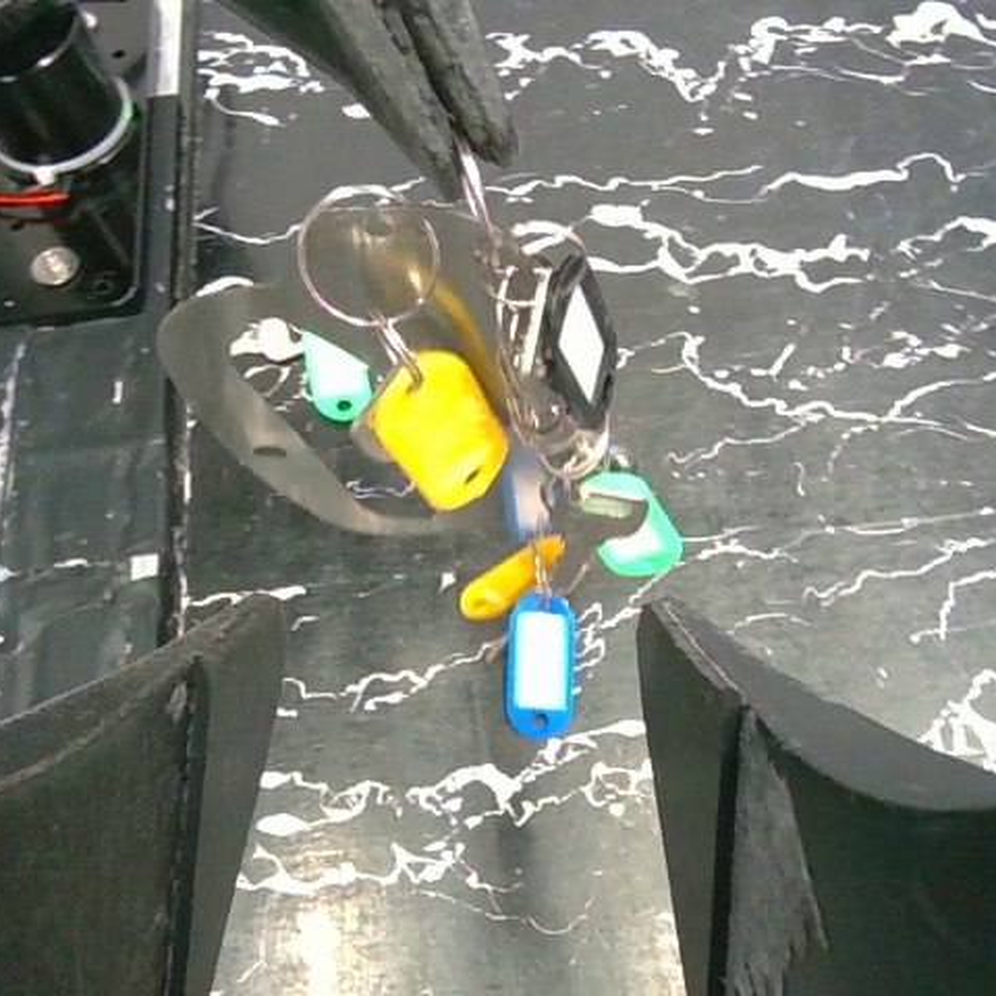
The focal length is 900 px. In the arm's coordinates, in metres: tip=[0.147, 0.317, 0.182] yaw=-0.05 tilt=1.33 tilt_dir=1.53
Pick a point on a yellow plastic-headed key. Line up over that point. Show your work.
Yellow plastic-headed key: at (432, 420)
Spot straight below the gripper: (497, 779)
Error right in the picture ≈ -0.004 m
Error up in the picture ≈ 0.032 m
Picture right, in the arm's axes = (cos(yaw), sin(yaw)) = (cos(-0.05), sin(-0.05)) = (0.999, -0.050)
Picture up, in the arm's axes = (-sin(yaw), cos(yaw)) = (0.050, 0.999)
Move = error right · picture right + error up · picture up = -0.004 · (0.999, -0.050) + 0.032 · (0.050, 0.999) = (-0.002, 0.032) m
Target = tip + move = (0.147, 0.317) + (-0.002, 0.032) = (0.145, 0.349) m
Length of the move = √((-0.002)² + 0.032²) = 0.032 m
Lined up before the move (within 0.02 m)? 0.032 ≥ 0.02, so no
